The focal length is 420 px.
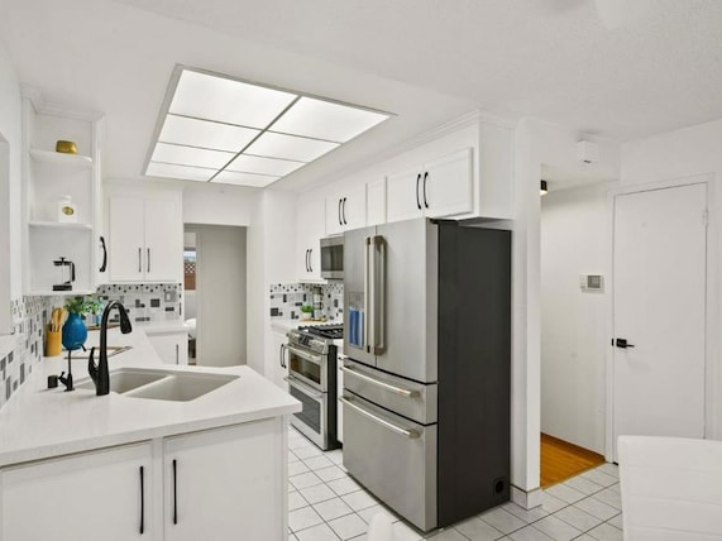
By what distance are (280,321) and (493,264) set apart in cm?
284

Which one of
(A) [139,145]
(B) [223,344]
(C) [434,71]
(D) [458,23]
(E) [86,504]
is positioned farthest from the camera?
(B) [223,344]

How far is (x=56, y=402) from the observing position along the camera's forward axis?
1.67 m

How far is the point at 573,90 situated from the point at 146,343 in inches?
133

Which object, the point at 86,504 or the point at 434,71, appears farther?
the point at 434,71

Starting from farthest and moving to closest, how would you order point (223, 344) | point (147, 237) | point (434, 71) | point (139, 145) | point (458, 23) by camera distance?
point (223, 344)
point (147, 237)
point (139, 145)
point (434, 71)
point (458, 23)

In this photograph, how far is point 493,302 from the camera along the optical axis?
258 cm

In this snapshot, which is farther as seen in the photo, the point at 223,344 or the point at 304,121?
the point at 223,344

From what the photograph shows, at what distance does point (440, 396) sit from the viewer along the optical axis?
2.35 m

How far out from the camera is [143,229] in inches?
171

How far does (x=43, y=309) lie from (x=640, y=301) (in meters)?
4.05

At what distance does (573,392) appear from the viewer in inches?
141

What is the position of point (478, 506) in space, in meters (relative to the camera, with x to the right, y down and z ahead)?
(0.69, 1.38, 2.50)

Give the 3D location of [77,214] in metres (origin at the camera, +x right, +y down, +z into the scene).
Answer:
(-1.58, -0.31, 2.29)

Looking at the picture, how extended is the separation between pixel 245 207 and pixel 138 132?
2370mm

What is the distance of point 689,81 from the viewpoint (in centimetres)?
218

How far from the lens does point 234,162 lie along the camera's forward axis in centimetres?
351

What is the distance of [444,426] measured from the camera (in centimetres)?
236

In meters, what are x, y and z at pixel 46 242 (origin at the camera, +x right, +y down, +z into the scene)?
(-1.69, -0.15, 2.20)

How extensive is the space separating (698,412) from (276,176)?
373cm

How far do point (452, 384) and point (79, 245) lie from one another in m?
2.25

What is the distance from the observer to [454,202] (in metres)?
2.63

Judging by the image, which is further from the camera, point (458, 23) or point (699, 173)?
point (699, 173)
